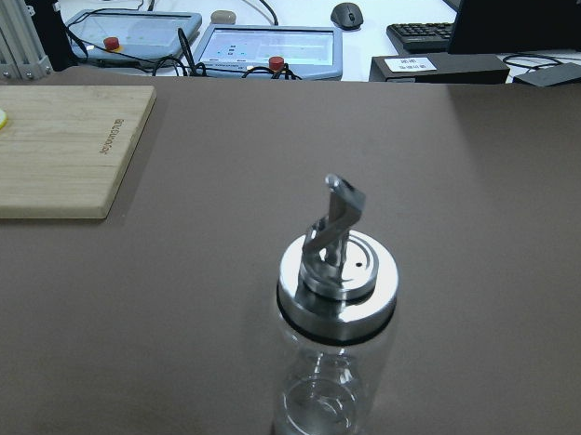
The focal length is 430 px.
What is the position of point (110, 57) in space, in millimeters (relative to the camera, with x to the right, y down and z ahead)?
(-350, -312, 836)

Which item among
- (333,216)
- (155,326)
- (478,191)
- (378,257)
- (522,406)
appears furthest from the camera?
(478,191)

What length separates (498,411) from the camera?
0.30 m

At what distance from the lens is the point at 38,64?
1.978 feet

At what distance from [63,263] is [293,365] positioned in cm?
27.9

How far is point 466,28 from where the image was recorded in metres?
0.61

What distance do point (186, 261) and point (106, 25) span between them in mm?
798

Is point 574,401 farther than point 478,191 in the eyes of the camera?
No

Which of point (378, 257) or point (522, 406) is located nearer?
point (378, 257)

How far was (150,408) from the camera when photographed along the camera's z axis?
300mm

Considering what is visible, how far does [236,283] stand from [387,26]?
0.84 metres

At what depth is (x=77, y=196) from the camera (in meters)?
0.43

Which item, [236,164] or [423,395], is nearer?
[423,395]

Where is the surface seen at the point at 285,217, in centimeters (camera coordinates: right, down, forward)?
(-0.5, 0.0, 43.3)

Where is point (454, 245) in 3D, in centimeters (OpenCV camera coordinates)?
(15.6, 2.7, 40.8)

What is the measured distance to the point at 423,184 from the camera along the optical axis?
469 millimetres

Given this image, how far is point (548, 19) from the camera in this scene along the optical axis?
618 millimetres

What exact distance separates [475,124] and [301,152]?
0.23 meters

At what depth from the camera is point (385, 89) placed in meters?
0.61

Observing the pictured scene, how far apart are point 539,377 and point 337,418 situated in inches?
7.03

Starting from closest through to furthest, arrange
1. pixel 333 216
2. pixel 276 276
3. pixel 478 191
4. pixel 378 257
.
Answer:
pixel 333 216
pixel 378 257
pixel 276 276
pixel 478 191

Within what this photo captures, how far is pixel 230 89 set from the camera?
609mm

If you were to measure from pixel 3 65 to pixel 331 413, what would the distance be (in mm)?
645
